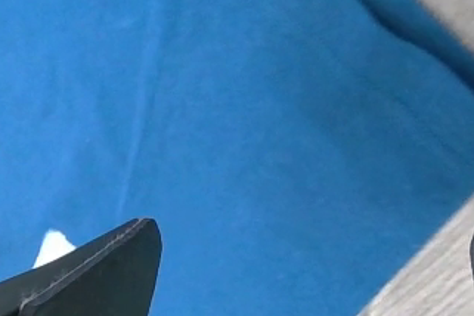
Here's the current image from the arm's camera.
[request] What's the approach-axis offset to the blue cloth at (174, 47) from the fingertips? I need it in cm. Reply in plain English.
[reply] The approach-axis offset between the TCP and the blue cloth at (174, 47) is 10.4 cm.
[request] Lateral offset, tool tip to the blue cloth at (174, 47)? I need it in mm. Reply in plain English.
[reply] To line the gripper up with the blue cloth at (174, 47), it needs to move 58 mm to the left.
